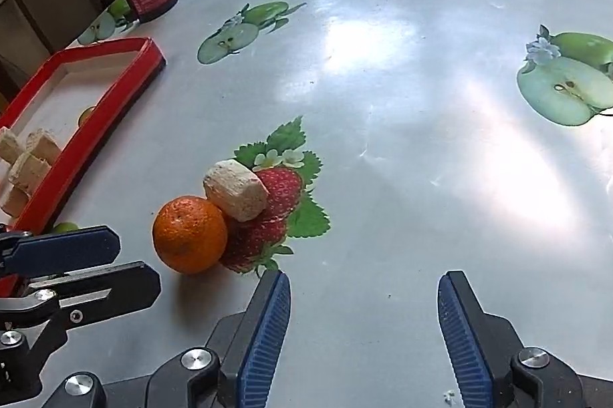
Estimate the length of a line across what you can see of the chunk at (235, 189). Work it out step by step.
Physical span ≈ 3.5 cm
Opposite edges: (210, 166), (261, 213)
Apparent span = √((261 - 210)² + (213 - 166)²) = 69 px
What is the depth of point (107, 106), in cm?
27.6
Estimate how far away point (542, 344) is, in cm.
13.3
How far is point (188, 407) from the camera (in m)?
0.062
